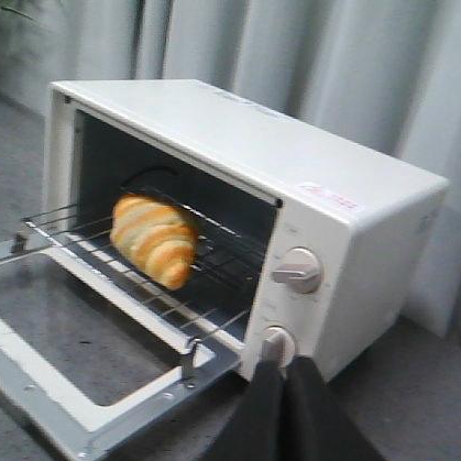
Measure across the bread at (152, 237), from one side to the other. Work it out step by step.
Real size ≈ 6.8 cm
Edge pixels: (141, 270), (164, 204)
Size in the image = √((164 − 141)² + (270 − 204)²) = 70 px
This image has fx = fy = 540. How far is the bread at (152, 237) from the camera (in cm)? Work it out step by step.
Distance = focal length × real size / size in the image = 540 × 6.8 / 70 = 52.5 cm
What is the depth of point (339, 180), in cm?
46.4
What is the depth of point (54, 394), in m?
0.400
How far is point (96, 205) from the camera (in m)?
0.610
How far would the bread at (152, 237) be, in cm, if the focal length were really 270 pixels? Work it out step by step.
Distance = focal length × real size / size in the image = 270 × 6.8 / 70 = 26.2 cm
